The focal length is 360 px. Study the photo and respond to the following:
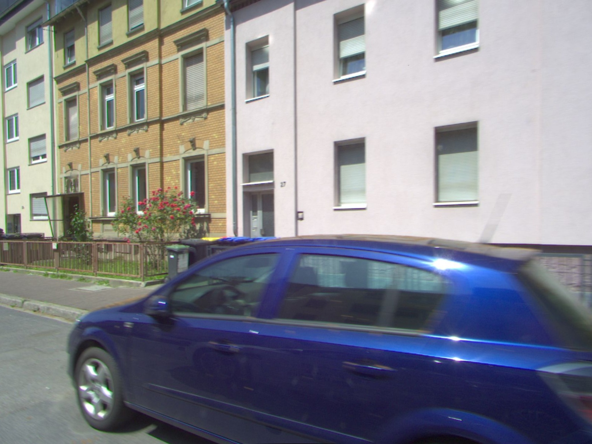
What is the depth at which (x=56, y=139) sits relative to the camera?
680 inches

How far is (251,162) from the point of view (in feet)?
36.7

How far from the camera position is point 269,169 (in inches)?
419

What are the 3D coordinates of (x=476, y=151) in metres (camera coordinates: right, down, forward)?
(3.88, -1.47, 7.82)

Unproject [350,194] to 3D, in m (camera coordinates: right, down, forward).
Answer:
(1.40, -0.68, 9.42)

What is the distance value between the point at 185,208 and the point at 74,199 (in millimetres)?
10002

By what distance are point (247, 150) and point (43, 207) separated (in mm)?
13651

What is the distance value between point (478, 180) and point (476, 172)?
176 mm

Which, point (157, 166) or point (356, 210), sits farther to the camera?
point (157, 166)

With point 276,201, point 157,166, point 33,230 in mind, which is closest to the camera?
point 276,201

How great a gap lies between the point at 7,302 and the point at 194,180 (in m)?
6.45

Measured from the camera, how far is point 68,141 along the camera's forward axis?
54.7ft

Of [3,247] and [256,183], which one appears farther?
[3,247]

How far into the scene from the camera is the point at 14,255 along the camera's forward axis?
12.6m

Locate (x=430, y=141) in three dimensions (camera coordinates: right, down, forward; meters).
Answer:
(2.99, -1.71, 8.07)

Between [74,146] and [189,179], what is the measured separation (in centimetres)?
757

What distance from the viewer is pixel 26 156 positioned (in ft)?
62.8

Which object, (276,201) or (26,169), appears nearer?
(276,201)

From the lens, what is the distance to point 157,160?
1306cm

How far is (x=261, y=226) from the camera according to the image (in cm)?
1089

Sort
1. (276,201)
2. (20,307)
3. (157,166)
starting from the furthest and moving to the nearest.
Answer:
(157,166) → (276,201) → (20,307)

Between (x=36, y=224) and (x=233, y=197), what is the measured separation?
13.6 metres

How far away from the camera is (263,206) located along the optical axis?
10844mm
